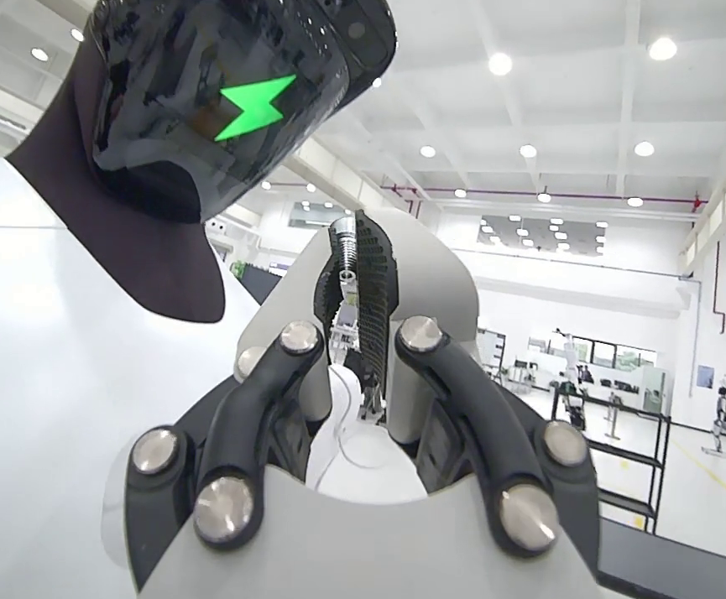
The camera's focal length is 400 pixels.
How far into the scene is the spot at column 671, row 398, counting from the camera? 249 in
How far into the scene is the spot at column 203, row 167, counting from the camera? 11 in
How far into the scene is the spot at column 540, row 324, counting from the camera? 279 in
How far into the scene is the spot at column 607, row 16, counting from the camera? 135 in
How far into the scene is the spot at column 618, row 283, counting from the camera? 265 in
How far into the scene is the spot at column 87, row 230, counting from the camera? 9 in
